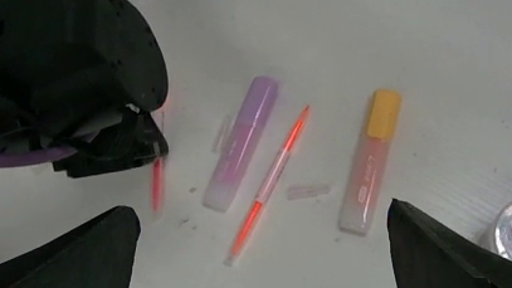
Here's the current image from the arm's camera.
Query: How far off is the purple marker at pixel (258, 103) from whoever took this picture? (Unit: inches)
Result: Approximately 16.5in
Query: Which direction and how far sideways to align the fingertips with the thin orange pen at pixel (283, 156)? (Unit: inches)
Result: Right by 0.4in
Query: In which direction and by how much should the end effector translate sideways to align with the purple marker? (Unit: inches)
Result: Left by 0.4in
Query: Still short of the thin orange pen at pixel (283, 156) after the jaws advance 10in straight ahead?
Result: No
